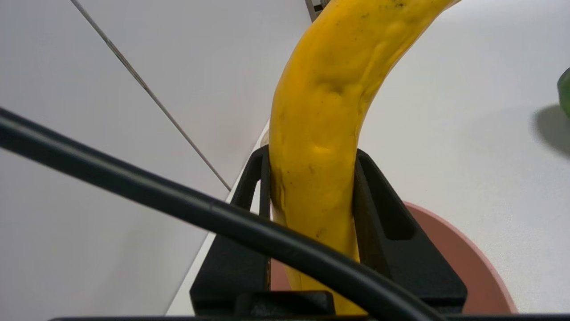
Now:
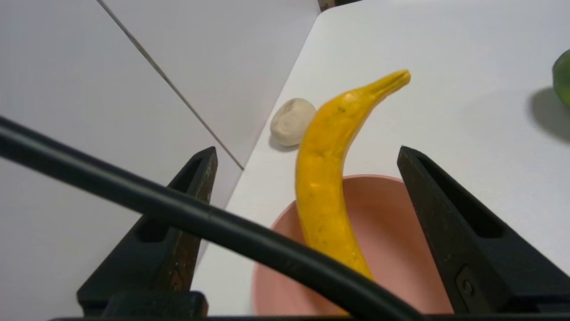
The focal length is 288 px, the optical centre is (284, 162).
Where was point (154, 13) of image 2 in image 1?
[136, 20]
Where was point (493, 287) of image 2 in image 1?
on the gripper
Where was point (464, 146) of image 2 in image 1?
[468, 165]
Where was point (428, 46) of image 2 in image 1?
[424, 65]
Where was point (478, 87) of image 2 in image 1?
[478, 104]
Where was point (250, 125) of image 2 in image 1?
[239, 143]
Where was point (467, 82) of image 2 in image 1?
[467, 99]
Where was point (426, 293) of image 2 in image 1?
out of view
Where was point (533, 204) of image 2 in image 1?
[551, 229]
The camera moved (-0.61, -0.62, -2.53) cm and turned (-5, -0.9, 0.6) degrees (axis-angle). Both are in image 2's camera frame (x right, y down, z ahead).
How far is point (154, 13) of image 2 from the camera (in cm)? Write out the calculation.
In image 1: (136, 20)
Lens distortion: small
With the camera's turn undone = (136, 20) rotated by (5, 0.9, -0.6) degrees = (133, -10)
Disparity in y = -10 - 13 = -23 px
Pixels from centre = -10 - 162 = -172 px
Depth = (focal length · move down - pixels from centre · move ahead) / disparity = (288 · (-0.62) - (-172) · (-2.53)) / (-23) = (-178.56 - 435.16) / (-23) = -613.72 / (-23) = 26.7 cm
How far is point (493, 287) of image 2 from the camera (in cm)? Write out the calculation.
In image 1: it moves with the camera, so can't triangulate
Depth ≈ 6.8 cm
